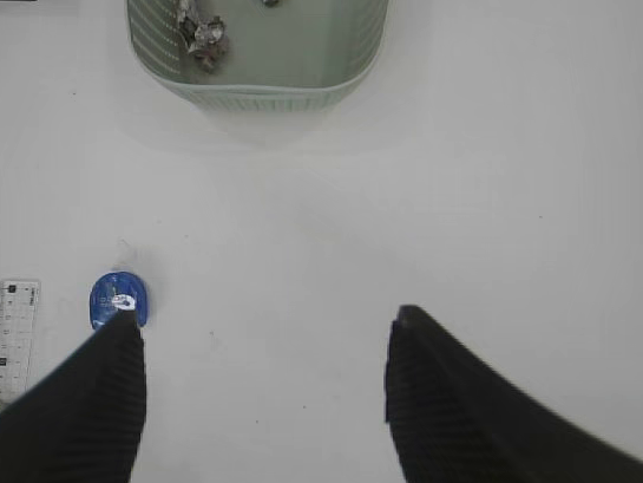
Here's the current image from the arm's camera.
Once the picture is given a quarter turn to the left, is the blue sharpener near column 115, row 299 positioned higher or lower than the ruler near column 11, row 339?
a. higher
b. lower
a
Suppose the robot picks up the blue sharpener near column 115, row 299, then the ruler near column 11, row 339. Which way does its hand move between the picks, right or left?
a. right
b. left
b
